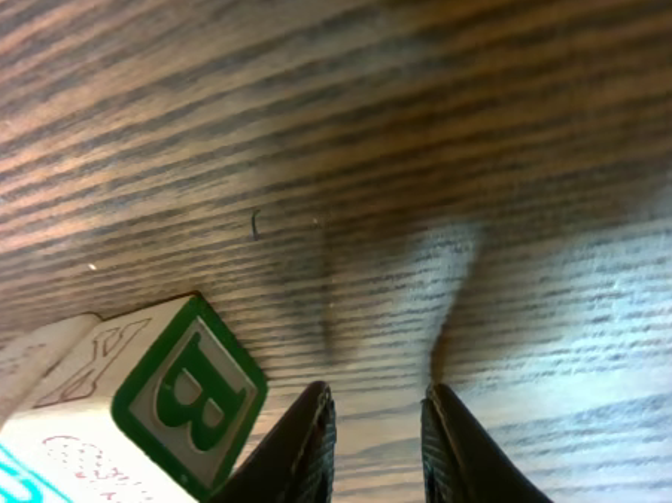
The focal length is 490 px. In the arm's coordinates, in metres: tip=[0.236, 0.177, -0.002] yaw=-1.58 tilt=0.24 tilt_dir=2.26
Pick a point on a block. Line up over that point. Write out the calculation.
Block: pixel (133, 423)
Where the gripper would land: (382, 378)
Error right in the picture ≈ -0.037 m
Error up in the picture ≈ 0.011 m, after correcting for the viewing angle (in raw pixels, the point is below the landing spot)
Picture right, in the arm's axes = (cos(yaw), sin(yaw)) = (cos(-1.58), sin(-1.58)) = (-0.009, -1.000)
Picture up, in the arm's axes = (-sin(yaw), cos(yaw)) = (1.000, -0.009)
Move = error right × picture right + error up × picture up = -0.037 × (-0.009, -1.000) + 0.011 × (1.000, -0.009) = (0.011, 0.037) m
Target = tip + move = (0.236, 0.177) + (0.011, 0.037) = (0.247, 0.214) m
Length of the move = √(0.011² + 0.037²) = 0.039 m
Lined up before the move (within 0.02 m)? 0.039 ≥ 0.02, so no
